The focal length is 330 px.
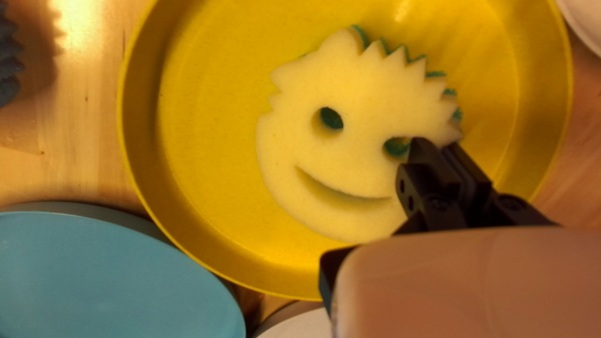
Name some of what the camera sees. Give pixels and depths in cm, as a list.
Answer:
- sponge (341, 156): 16.0 cm
- yellow plate (206, 188): 22.6 cm

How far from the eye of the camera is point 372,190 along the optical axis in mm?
163

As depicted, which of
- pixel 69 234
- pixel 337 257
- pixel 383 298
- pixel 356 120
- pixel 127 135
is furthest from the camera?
pixel 69 234

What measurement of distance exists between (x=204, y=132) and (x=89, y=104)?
0.07 meters

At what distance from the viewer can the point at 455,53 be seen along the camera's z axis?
0.596 feet

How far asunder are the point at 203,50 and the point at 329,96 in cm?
7.6

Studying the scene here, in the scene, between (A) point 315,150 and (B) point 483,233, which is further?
(A) point 315,150

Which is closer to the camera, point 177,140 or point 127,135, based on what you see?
point 127,135

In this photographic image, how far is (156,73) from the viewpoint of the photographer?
0.587 feet

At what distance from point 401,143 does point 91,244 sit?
23.6 centimetres

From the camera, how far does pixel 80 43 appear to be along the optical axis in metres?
0.18

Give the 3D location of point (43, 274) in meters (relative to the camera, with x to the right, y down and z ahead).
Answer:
(-0.206, 0.087, 0.269)

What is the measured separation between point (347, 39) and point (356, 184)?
6.7 cm

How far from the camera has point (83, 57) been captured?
0.593 ft

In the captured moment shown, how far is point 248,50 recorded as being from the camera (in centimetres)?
17.8

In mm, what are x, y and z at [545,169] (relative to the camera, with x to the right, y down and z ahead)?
(149, 1, 200)

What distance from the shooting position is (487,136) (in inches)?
8.27

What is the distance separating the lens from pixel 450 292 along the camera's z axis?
6.5cm
